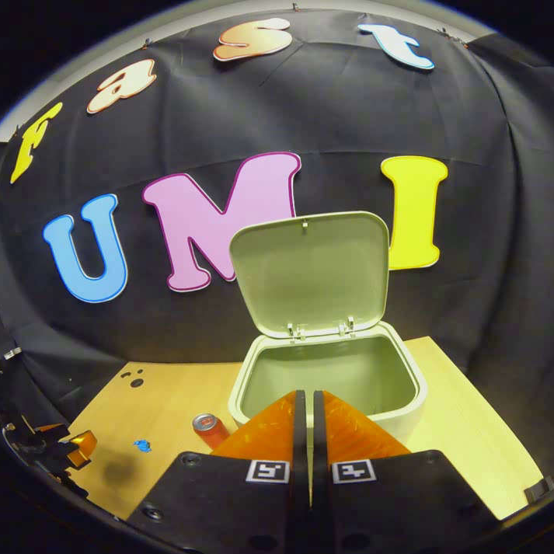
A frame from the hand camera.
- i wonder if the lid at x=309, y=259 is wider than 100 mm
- Yes
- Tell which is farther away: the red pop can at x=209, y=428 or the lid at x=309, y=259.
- Ranking the red pop can at x=209, y=428 and the lid at x=309, y=259 by depth, the farther comes out as the red pop can.
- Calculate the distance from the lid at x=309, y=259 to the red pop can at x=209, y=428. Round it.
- The distance separating the lid at x=309, y=259 and the red pop can at x=209, y=428 is roughly 39 cm.
